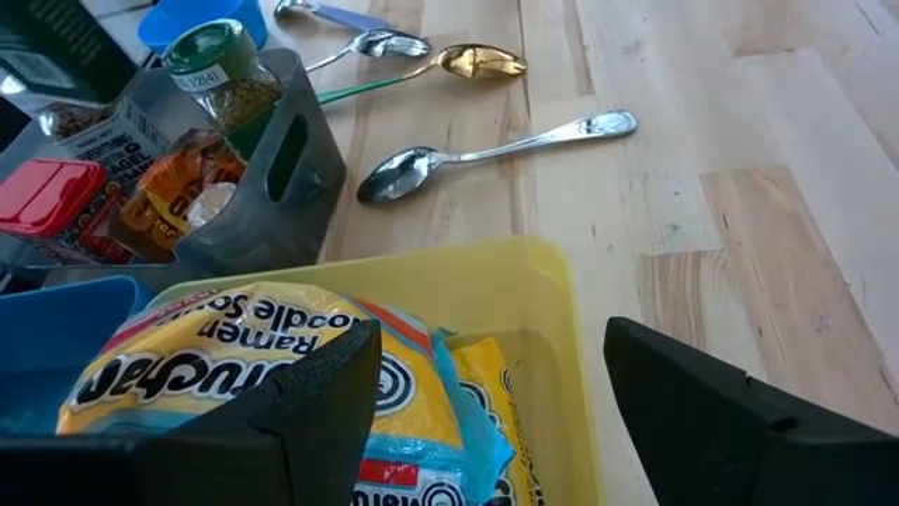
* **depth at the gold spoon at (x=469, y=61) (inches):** 13
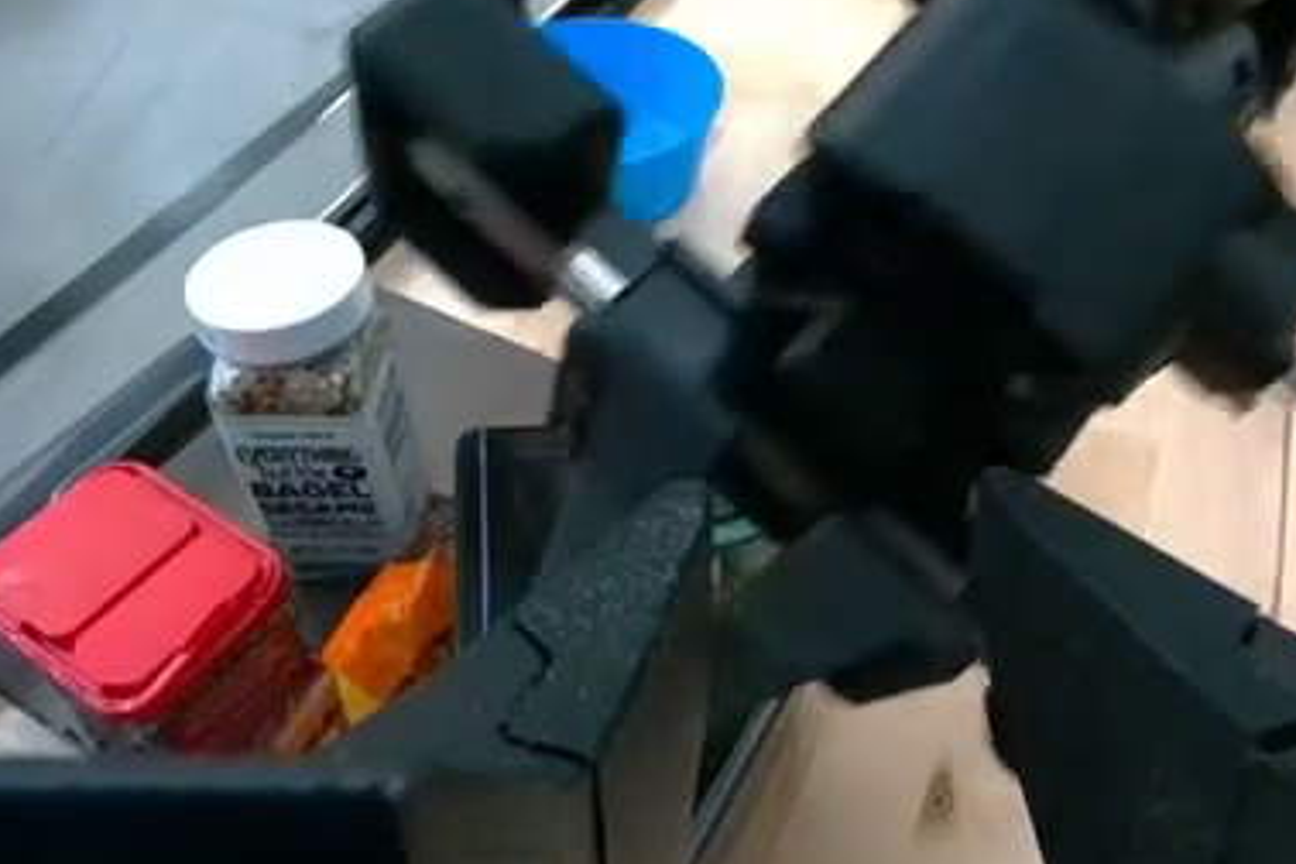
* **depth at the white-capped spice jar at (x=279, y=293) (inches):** 11
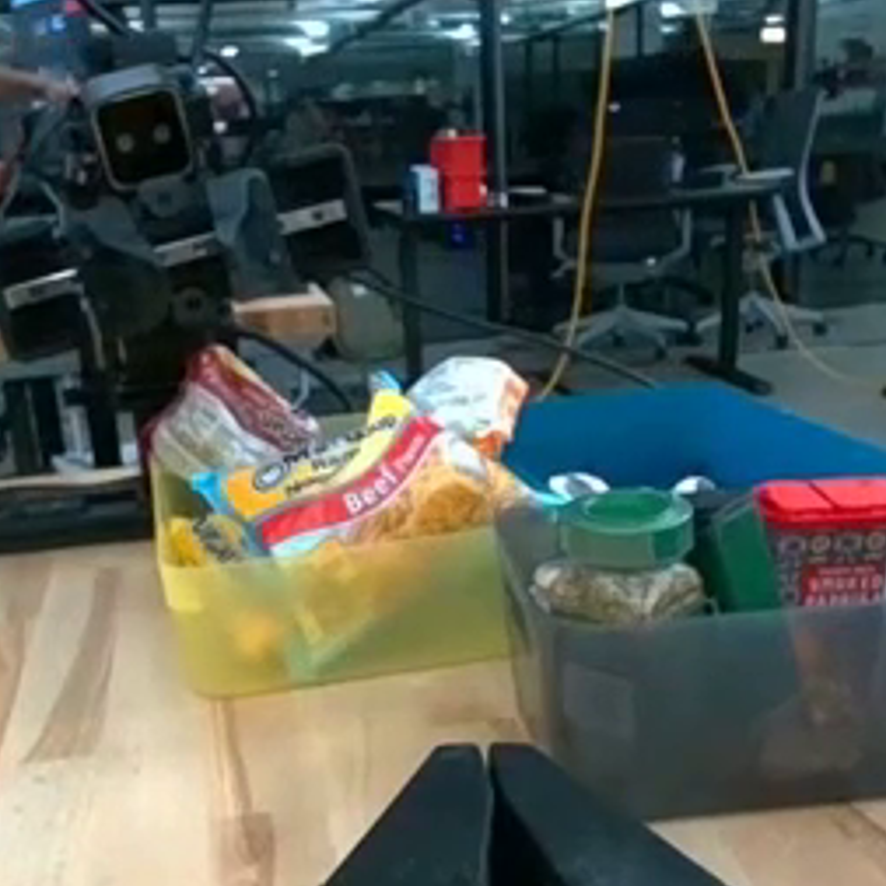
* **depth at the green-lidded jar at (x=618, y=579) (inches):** 15
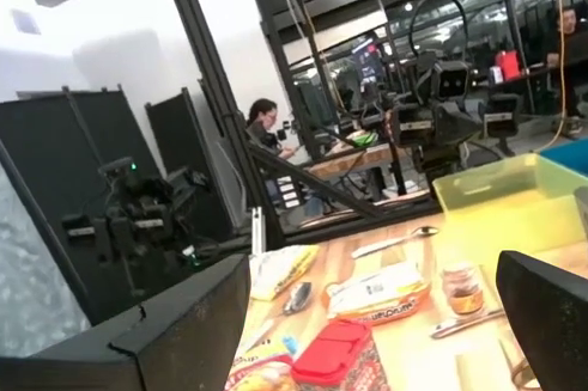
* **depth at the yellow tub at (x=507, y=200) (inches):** 27
